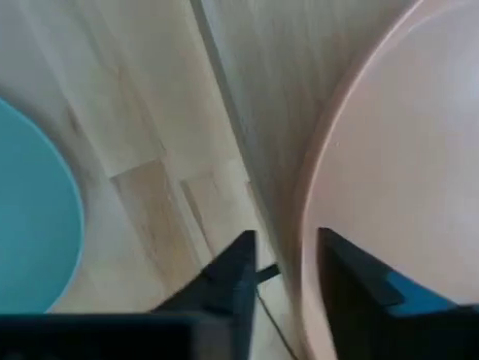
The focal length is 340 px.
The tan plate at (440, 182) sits 73 millimetres from the gripper's fingertips.
